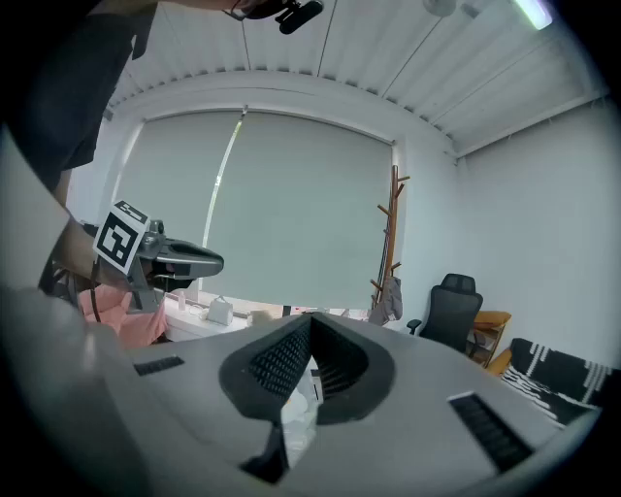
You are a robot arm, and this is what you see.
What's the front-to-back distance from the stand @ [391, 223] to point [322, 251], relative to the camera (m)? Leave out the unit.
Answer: 0.67
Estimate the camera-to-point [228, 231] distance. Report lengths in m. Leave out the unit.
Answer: 1.30
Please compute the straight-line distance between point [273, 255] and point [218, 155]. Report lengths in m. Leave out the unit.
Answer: 1.24
